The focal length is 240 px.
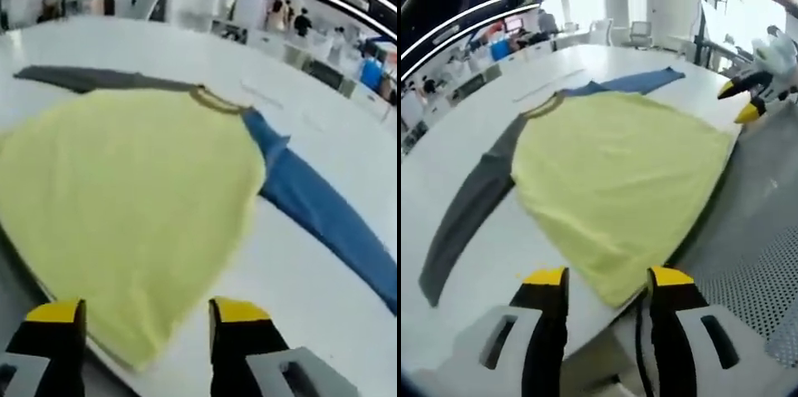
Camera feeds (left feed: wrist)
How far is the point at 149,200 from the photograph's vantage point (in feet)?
0.813

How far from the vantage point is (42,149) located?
26.1 cm

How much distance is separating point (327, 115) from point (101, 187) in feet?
2.089

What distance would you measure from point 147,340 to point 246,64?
0.833 m

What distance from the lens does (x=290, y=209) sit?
289mm

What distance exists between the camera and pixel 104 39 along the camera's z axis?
0.703 metres

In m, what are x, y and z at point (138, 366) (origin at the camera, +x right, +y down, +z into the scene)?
(-0.037, 0.125, 0.140)

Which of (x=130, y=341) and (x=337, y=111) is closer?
(x=130, y=341)

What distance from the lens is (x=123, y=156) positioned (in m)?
0.282

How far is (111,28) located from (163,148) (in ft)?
3.374

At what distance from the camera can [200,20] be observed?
8.490 ft

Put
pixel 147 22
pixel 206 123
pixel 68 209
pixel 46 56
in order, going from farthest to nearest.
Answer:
pixel 147 22, pixel 46 56, pixel 206 123, pixel 68 209

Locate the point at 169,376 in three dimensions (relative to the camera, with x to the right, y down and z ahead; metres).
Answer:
(-0.014, 0.136, 0.143)

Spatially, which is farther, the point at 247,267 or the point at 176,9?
the point at 176,9

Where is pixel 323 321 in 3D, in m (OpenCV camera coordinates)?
(0.139, 0.125, 0.200)

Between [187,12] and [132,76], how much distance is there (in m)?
2.813

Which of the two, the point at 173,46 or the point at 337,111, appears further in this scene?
the point at 173,46

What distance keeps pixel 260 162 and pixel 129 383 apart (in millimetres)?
301

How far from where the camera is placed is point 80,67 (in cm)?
47.1

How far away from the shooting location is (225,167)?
1.017ft

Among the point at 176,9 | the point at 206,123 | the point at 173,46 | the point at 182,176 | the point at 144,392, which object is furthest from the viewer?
the point at 176,9

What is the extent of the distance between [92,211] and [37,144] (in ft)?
0.492

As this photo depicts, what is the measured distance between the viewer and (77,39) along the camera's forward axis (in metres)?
0.692
